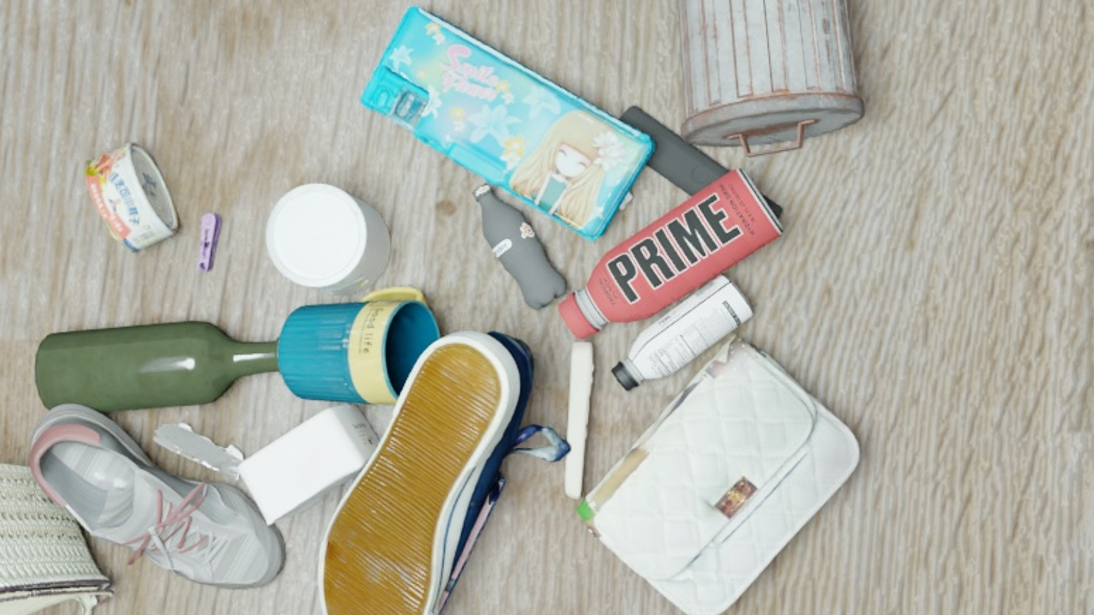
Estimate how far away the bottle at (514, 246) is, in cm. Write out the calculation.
Endpoints: (477, 187), (551, 302)
True span ≈ 11.0 cm
Apparent span = sqrt((551 - 477)^2 + (302 - 187)^2) = 137 px
Focal length ≈ 1300 px
Depth = focal length * true span / apparent span = 1300 * 11.0 / 137 = 104.4 cm
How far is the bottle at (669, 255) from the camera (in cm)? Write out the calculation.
Endpoints: (565, 325), (764, 197)
True span ≈ 18.4 cm
Apparent span = sqrt((764 - 565)^2 + (325 - 197)^2) = 237 px
Depth = focal length * true span / apparent span = 1300 * 18.4 / 237 = 100.9 cm
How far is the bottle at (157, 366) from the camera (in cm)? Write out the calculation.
Endpoints: (35, 376), (278, 356)
True span ≈ 20.3 cm
Apparent span = sqrt((278 - 35)^2 + (376 - 356)^2) = 244 px
Depth = focal length * true span / apparent span = 1300 * 20.3 / 244 = 108.2 cm
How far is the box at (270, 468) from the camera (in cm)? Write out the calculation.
Endpoints: (153, 441), (365, 417)
True span ≈ 17.2 cm
Apparent span = sqrt((365 - 153)^2 + (441 - 417)^2) = 213 px
Depth = focal length * true span / apparent span = 1300 * 17.2 / 213 = 105.0 cm
